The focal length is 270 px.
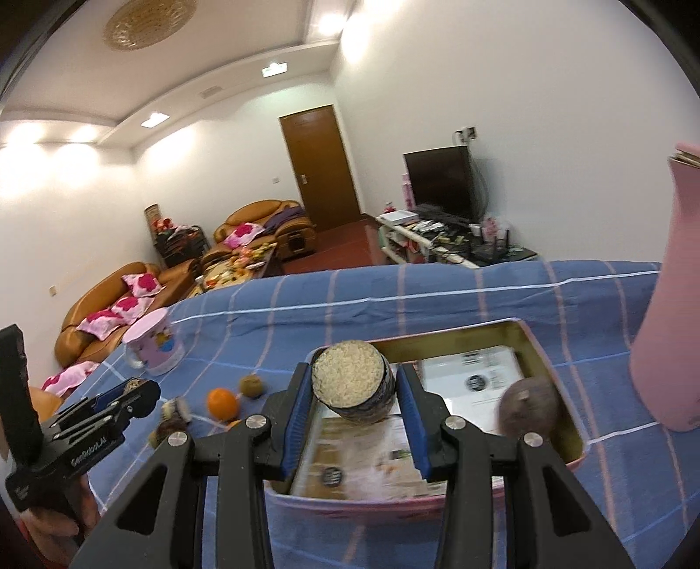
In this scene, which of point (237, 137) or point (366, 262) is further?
point (237, 137)

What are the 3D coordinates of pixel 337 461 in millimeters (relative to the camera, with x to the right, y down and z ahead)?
(-13, 127, 186)

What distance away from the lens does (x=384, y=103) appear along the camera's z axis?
6.853 ft

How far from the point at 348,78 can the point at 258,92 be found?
1.619m

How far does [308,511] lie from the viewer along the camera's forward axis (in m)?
0.127

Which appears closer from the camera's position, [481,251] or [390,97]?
[481,251]

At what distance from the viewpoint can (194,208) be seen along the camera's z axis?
143.07 inches

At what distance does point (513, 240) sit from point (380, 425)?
4.648 feet

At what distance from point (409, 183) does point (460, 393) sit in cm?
216.4

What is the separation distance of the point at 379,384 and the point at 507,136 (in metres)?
1.432

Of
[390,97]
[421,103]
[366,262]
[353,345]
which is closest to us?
[353,345]

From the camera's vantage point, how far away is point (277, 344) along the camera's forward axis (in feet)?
1.115

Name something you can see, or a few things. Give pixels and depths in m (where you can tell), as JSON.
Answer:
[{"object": "tall pink cylinder", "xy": [670, 307]}, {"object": "printed paper", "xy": [473, 372], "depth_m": 0.229}, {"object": "tin", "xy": [531, 356], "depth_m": 0.188}, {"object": "brown round fruit", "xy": [530, 405], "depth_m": 0.131}, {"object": "small brown fruit", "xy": [252, 386], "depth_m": 0.267}]

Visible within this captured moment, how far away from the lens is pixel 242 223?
138.50 inches

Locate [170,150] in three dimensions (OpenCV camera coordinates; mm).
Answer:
(-2997, -2485, 3135)

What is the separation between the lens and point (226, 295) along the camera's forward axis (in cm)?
42.0

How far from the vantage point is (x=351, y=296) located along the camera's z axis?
322 millimetres

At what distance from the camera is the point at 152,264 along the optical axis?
3.080 m
